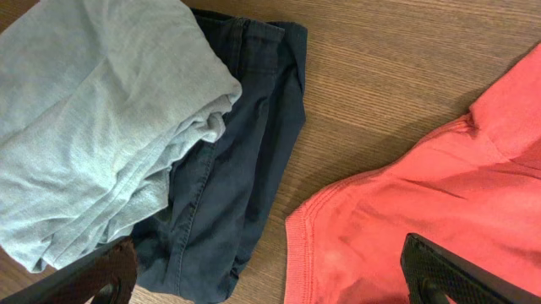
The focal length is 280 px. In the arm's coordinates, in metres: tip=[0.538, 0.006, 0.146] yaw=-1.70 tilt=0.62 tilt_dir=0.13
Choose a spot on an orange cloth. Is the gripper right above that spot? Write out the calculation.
Orange cloth: pixel (455, 194)
Going straight down, the gripper lands at: (299, 216)
Offset right in the image ≈ 0.122 m
Offset up in the image ≈ 0.019 m
Image right, in the arm's axes = (cos(yaw), sin(yaw)) = (cos(-1.70), sin(-1.70)) = (-0.129, -0.992)
Image up, in the arm's axes = (-sin(yaw), cos(yaw)) = (0.992, -0.129)
Move = offset right · image right + offset up · image up = 0.122 · (-0.129, -0.992) + 0.019 · (0.992, -0.129) = (0.003, -0.123) m
New position = tip + move = (0.538, 0.006) + (0.003, -0.123) = (0.541, -0.117) m
Length of the move = √(0.003² + (-0.123)²) = 0.123 m
Lined up (within 0.02 m)? 0.123 ≥ 0.02, so no
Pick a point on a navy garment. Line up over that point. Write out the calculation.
Navy garment: pixel (196, 240)
Going straight down, the gripper lands at: (299, 216)
Offset right in the image ≈ -0.074 m
Offset up in the image ≈ -0.017 m
Image right, in the arm's axes = (cos(yaw), sin(yaw)) = (cos(-1.70), sin(-1.70)) = (-0.129, -0.992)
Image up, in the arm's axes = (-sin(yaw), cos(yaw)) = (0.992, -0.129)
Move = offset right · image right + offset up · image up = -0.074 · (-0.129, -0.992) + (-0.017) · (0.992, -0.129) = (-0.007, 0.076) m
New position = tip + move = (0.538, 0.006) + (-0.007, 0.076) = (0.531, 0.082) m
Length of the move = √((-0.007)² + 0.076²) = 0.076 m
Lined up before the move (within 0.02 m)? 0.076 ≥ 0.02, so no
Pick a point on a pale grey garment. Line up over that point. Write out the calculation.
Pale grey garment: pixel (121, 89)
Going straight down, the gripper lands at: (299, 216)
Offset right in the image ≈ -0.111 m
Offset up in the image ≈ 0.085 m
Image right, in the arm's axes = (cos(yaw), sin(yaw)) = (cos(-1.70), sin(-1.70)) = (-0.129, -0.992)
Image up, in the arm's axes = (-sin(yaw), cos(yaw)) = (0.992, -0.129)
Move = offset right · image right + offset up · image up = -0.111 · (-0.129, -0.992) + 0.085 · (0.992, -0.129) = (0.099, 0.099) m
New position = tip + move = (0.538, 0.006) + (0.099, 0.099) = (0.637, 0.105) m
Length of the move = √(0.099² + 0.099²) = 0.140 m
Lined up before the move (within 0.02 m)? 0.140 ≥ 0.02, so no
